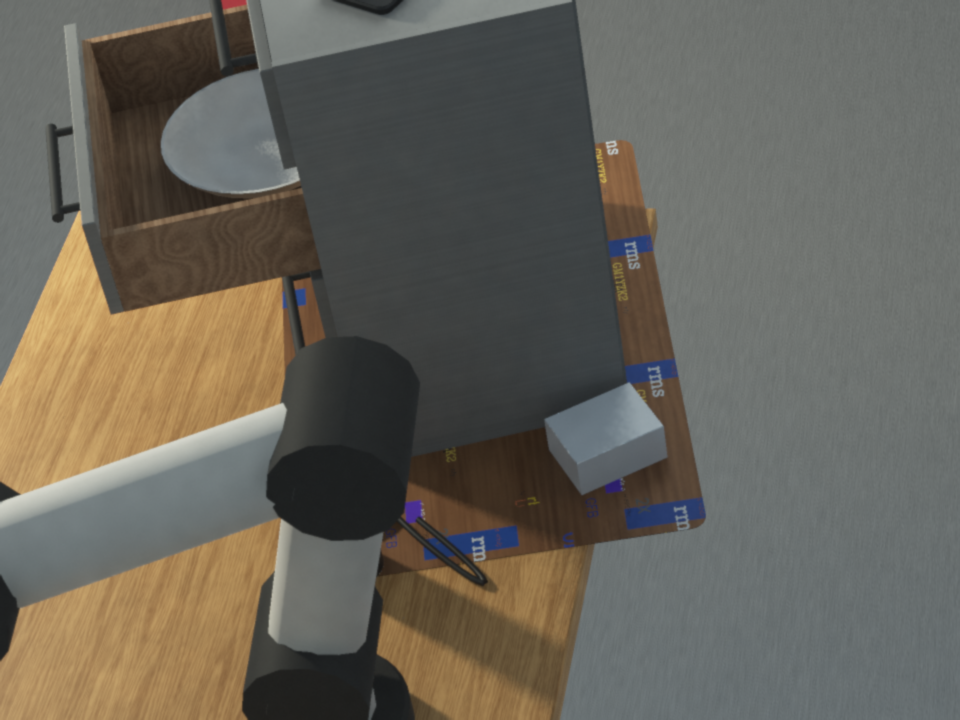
[request] Camera-wise, the point at 110,253 or the point at 643,140, which is closer?
(1) the point at 110,253
(2) the point at 643,140
[reply] 1
[request] Camera-wise, the box seen at 606,438 or the point at 674,286, which is closer?
(1) the point at 674,286
(2) the box seen at 606,438
[reply] 2
[request] How far does the point at 536,91 lie from the point of view of this shot?
(1) 3.47 meters
(2) 2.10 meters
[reply] 2
[request] Is the point at 385,63 less than 1 meter from the camera?
(1) Yes
(2) No
[reply] 2
[request] I want to know how far the point at 619,398 is from the camera.
(1) 2.32 meters
(2) 13.18 meters
(3) 4.14 meters
(4) 7.39 meters
[reply] 1
[request] i need the depth for the point at 220,210
(1) 1.17 meters
(2) 2.15 meters
(3) 3.94 meters
[reply] 2
